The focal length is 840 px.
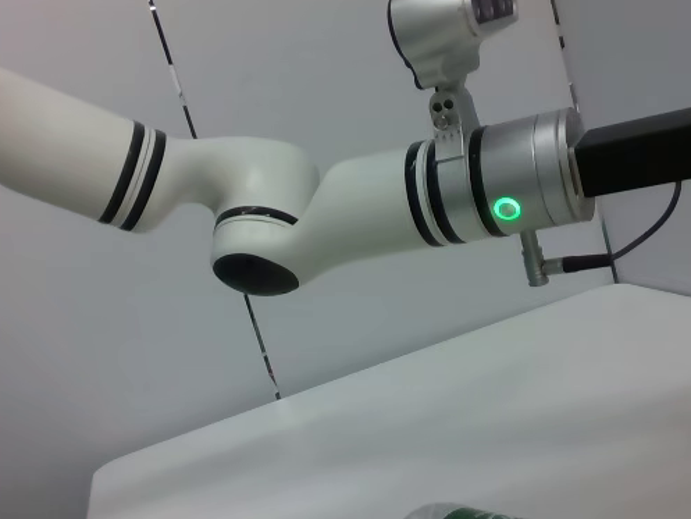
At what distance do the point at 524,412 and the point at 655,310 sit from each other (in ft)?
0.77

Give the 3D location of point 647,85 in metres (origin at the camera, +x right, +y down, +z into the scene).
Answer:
(0.286, -0.165, 0.800)

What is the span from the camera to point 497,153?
1.463ft

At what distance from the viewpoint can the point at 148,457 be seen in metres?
0.81

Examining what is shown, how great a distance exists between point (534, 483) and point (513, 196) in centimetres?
21.0

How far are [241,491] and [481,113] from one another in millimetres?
475

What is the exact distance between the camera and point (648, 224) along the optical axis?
86.9 cm

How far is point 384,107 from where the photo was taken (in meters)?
0.88

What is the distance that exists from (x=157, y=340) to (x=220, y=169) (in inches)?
15.43

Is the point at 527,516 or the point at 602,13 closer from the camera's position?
the point at 527,516

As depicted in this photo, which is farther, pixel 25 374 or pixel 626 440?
pixel 25 374

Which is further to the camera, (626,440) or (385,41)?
(385,41)

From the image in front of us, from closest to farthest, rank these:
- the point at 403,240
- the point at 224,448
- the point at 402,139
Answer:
the point at 403,240 → the point at 224,448 → the point at 402,139

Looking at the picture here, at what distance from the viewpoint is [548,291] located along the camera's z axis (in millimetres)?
953

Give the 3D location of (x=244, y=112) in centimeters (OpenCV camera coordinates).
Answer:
(-10.2, -14.8, 85.3)

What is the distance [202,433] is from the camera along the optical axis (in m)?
0.84

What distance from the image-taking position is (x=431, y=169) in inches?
18.15

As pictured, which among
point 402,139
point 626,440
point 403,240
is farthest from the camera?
point 402,139

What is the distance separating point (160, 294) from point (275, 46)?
0.900 feet

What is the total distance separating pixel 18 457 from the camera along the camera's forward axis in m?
0.84

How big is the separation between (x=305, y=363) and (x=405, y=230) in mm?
453

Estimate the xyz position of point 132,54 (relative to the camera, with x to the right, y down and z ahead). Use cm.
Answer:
(-20.3, -19.5, 82.0)

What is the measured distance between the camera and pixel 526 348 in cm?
81.6
